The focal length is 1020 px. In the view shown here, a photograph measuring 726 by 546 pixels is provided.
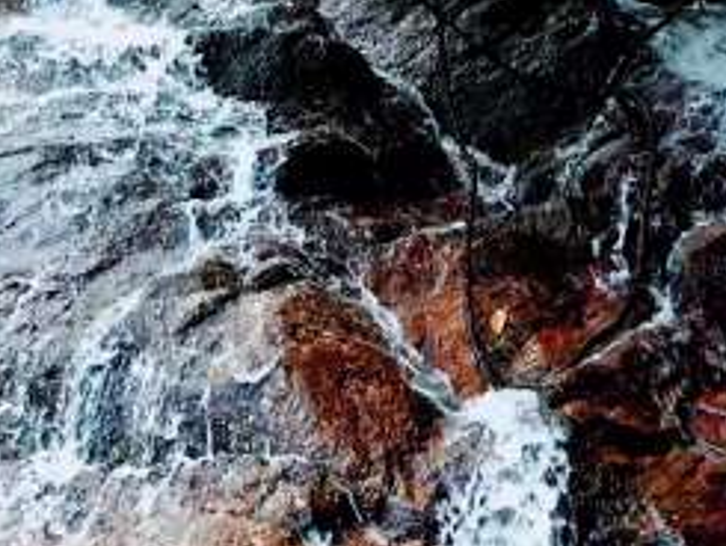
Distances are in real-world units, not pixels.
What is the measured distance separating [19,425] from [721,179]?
13.5ft

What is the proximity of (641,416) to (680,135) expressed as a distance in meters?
2.20

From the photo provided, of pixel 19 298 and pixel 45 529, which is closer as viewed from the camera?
pixel 45 529

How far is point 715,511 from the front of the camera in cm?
440

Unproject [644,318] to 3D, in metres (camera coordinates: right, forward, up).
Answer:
(1.46, 5.29, -0.23)

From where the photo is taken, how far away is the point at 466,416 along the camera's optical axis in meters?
4.67

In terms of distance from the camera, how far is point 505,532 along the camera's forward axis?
4.21m

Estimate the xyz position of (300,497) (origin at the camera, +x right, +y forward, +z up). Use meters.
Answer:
(-0.25, 4.16, -0.90)

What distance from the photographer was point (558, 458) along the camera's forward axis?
14.6ft

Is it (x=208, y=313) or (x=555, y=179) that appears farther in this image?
(x=555, y=179)

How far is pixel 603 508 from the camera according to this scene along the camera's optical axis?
438cm

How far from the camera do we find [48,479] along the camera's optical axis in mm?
4498

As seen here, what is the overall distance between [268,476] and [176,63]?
371 cm

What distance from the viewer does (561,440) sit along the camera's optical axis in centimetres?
454

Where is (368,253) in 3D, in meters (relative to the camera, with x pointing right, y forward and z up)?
(0.03, 5.61, 0.11)

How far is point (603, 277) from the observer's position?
5590 millimetres

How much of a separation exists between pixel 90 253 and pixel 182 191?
69cm

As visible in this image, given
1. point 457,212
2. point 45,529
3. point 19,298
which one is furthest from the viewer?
point 457,212

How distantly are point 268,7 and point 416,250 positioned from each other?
2.56 m

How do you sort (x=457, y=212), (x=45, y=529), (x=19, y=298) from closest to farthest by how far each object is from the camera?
(x=45, y=529)
(x=19, y=298)
(x=457, y=212)

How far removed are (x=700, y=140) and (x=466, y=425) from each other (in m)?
2.74

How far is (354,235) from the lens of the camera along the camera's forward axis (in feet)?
18.8

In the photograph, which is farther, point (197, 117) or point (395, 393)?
point (197, 117)
